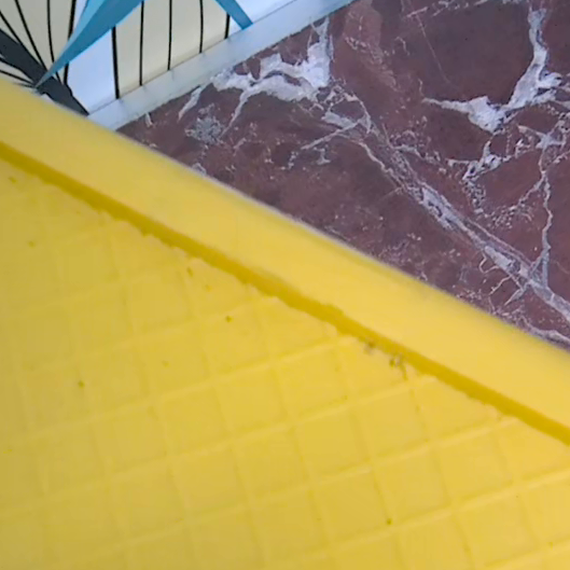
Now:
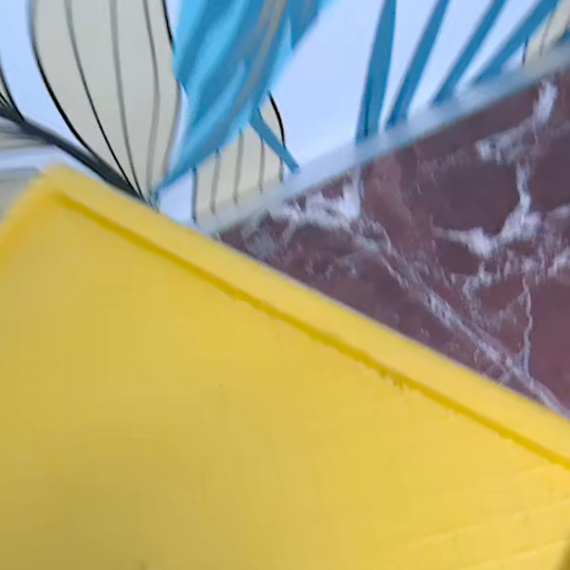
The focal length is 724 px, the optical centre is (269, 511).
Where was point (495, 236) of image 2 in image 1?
[502, 105]
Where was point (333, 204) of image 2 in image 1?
[295, 69]
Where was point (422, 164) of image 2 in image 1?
[408, 11]
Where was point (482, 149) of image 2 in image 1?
out of view
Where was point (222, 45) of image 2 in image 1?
out of view
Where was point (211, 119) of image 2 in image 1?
out of view
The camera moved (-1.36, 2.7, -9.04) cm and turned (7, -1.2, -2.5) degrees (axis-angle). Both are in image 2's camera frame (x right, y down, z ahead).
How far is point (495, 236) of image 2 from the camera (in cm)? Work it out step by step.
Same point in image 1: (502, 105)
Lens distortion: small, but non-square pixels can throw off triangulation
Depth by eye ≈ 50.2 cm
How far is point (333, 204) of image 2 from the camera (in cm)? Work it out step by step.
Same point in image 1: (295, 69)
Lens distortion: small, but non-square pixels can throw off triangulation
Depth by eye ≈ 51.3 cm
